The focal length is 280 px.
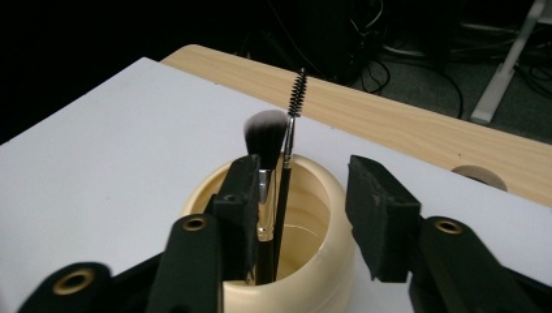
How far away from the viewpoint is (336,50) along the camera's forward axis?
52.42 inches

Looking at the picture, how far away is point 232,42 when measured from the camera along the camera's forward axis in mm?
1293

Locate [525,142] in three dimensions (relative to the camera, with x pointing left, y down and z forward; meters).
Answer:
(-0.258, -0.014, 0.290)

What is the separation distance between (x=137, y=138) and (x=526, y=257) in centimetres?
41.1

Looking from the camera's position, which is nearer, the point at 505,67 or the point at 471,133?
the point at 471,133

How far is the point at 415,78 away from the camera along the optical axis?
1.409 meters

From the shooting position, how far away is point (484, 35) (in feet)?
4.906

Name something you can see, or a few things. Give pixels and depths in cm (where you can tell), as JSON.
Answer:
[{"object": "spiral wand", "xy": [296, 91]}, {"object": "cream holder", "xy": [287, 260], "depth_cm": 22.7}, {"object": "powder brush", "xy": [263, 140], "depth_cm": 16.0}]

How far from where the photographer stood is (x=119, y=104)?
0.433 metres

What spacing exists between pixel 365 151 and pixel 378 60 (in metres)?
1.455

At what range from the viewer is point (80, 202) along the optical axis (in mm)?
314

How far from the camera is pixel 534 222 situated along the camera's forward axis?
217mm

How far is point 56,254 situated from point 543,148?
49.5cm

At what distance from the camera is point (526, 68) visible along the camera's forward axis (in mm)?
1289

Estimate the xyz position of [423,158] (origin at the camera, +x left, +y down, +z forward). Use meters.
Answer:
(-0.157, 0.002, 0.299)

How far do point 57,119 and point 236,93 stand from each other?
287 mm

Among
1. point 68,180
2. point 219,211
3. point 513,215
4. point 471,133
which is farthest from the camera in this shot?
point 68,180

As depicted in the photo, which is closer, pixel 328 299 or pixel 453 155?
pixel 328 299
